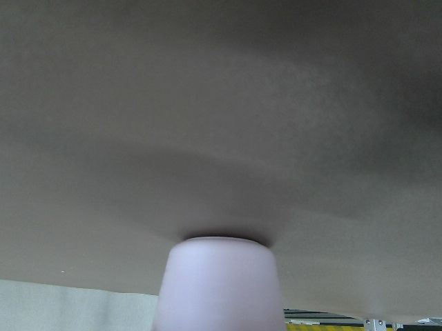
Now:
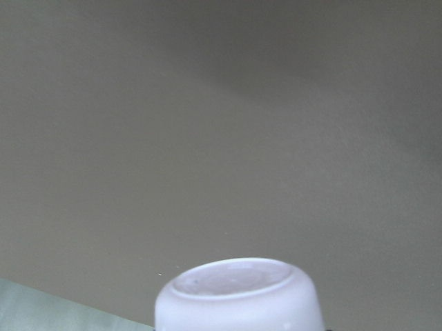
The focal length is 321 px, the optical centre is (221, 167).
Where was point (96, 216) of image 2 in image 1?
out of view
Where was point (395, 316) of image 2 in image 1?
[308, 291]
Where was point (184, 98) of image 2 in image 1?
out of view
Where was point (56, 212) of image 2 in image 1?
out of view
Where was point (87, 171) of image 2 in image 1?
out of view
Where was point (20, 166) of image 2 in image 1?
out of view
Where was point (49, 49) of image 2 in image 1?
out of view
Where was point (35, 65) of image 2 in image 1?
out of view
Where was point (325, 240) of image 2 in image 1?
hidden
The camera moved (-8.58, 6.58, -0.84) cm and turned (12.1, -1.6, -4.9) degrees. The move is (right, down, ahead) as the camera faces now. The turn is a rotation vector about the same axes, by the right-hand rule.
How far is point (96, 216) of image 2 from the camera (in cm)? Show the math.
In image 1: out of view, so can't triangulate
Depth ≈ 25.4 cm
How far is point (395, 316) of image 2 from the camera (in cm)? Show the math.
In image 1: (308, 291)
Lens distortion: small
Without the rotation = (308, 291) rotated by (-12.1, 1.6, 4.9) degrees = (313, 387)
Shift in x = 313 - 395 = -82 px
Pixels from centre = 313 - 221 = 92 px
Depth = (focal length · move right - pixels from centre · move ahead) / shift = (321 · (-8.58) - 92 · (-0.84)) / (-82) = (-2754.18 - (-77.28)) / (-82) = -2676.9 / (-82) = 32.6 cm
